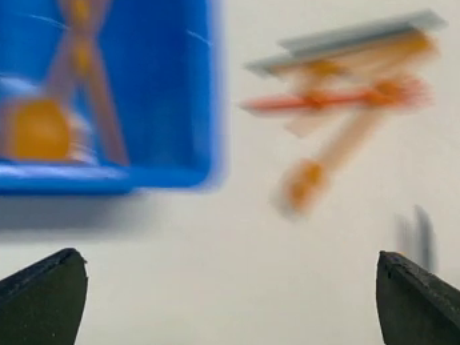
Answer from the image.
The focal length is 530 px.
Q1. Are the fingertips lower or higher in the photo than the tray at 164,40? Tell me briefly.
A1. The fingertips are lower in the photo.

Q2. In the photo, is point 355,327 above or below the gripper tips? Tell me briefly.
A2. In the photo, point 355,327 is below the gripper tips.

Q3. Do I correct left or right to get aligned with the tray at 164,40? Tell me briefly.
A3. Confirmed: left.

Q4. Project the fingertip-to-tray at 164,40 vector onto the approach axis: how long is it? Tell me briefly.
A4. Close to 164 mm.

